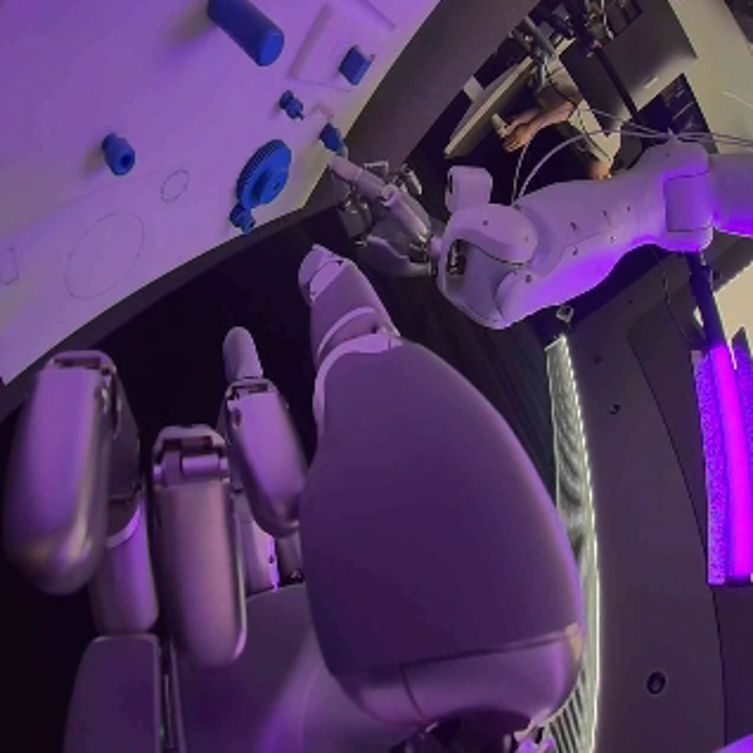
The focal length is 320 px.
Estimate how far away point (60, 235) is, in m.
0.130
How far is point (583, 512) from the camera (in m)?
1.327
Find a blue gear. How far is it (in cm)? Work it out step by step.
Location: (264, 176)
Edge pixels: (232, 220), (286, 148)
Size in the image = sqrt((286 - 232)**2 + (220 - 148)**2) = 90 px
Physical size ~ 7.4 cm
Depth = focal length * physical size / size in the image = 320 * 7.4 / 90 = 26.3 cm
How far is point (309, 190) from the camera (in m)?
0.393
